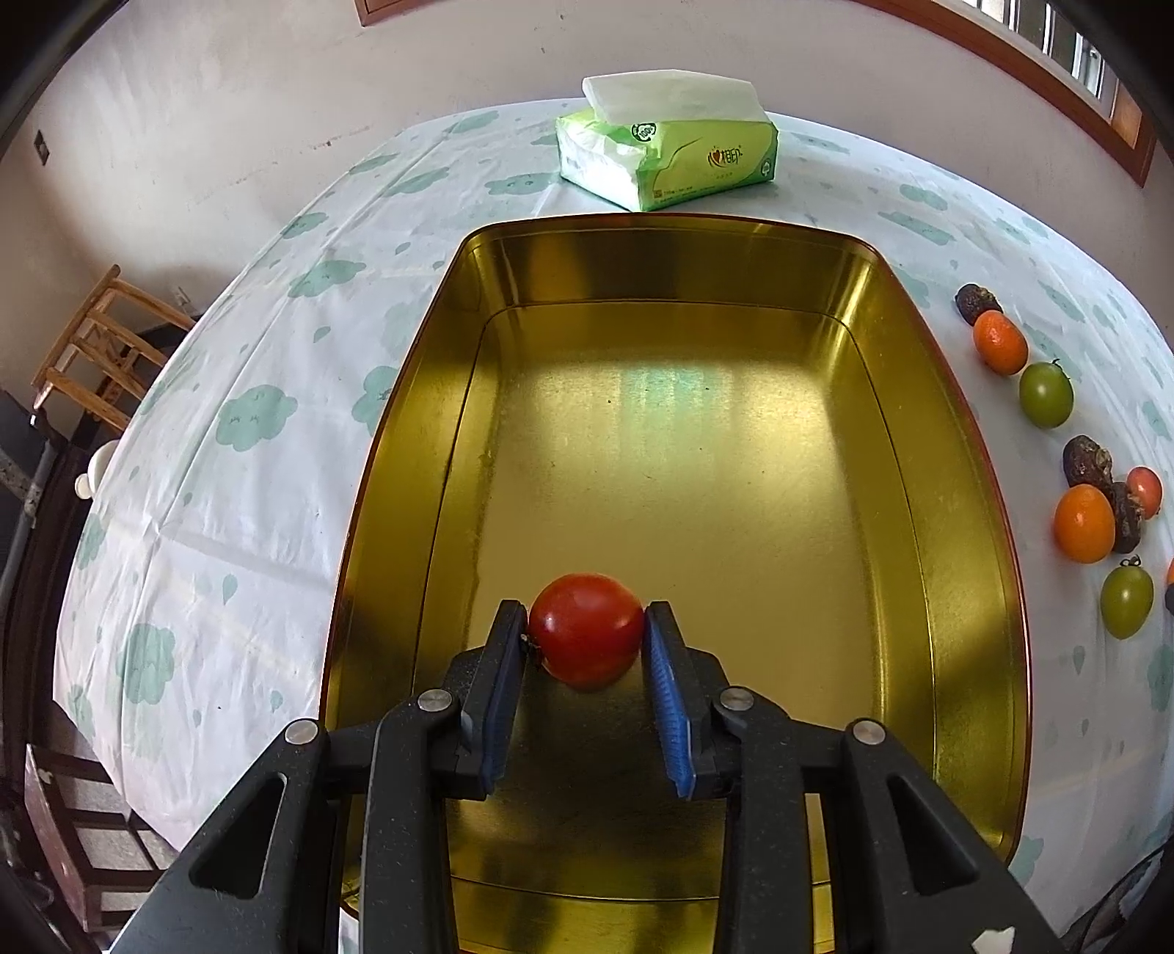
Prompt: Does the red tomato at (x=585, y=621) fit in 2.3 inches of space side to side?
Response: Yep.

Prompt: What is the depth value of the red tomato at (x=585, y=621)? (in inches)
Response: 4.2 inches from the camera.

